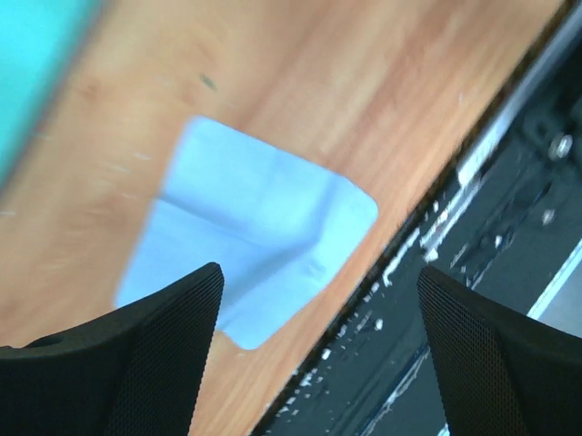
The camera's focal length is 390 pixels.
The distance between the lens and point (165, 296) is 11 centimeters.
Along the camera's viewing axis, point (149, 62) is 23 centimeters out.
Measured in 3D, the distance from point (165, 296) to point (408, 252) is 20 centimeters.
